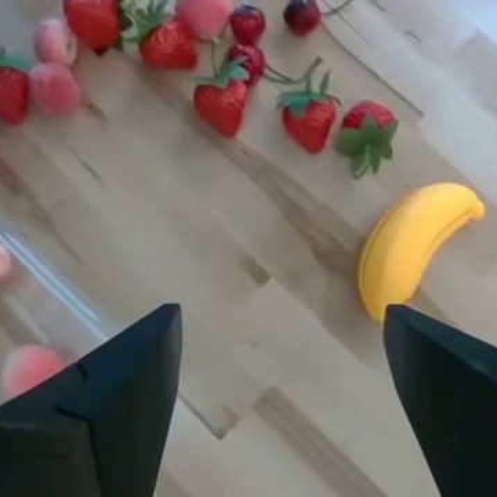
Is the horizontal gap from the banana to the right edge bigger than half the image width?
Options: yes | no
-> no
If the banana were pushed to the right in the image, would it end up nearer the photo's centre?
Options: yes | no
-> no
